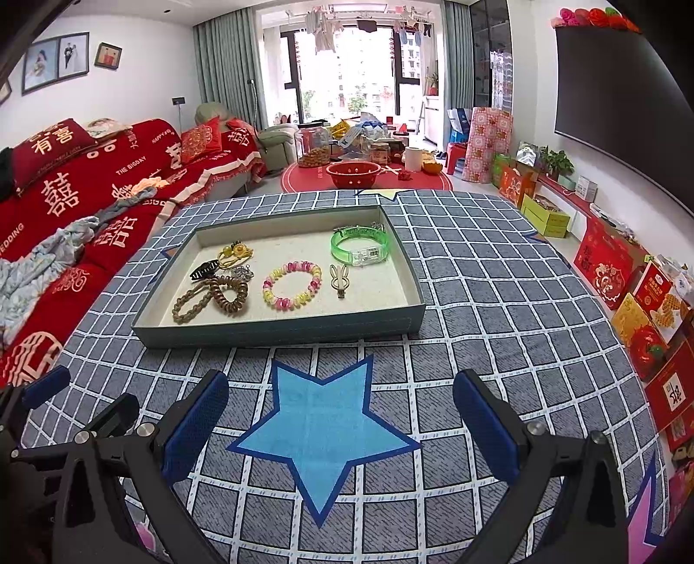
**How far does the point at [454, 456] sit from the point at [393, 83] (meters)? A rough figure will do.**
4.97 meters.

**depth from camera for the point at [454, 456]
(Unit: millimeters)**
148 millimeters.

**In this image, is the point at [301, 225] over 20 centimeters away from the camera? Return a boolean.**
True

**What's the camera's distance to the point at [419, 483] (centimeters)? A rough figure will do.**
14 centimeters.

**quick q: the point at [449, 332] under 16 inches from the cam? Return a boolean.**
True

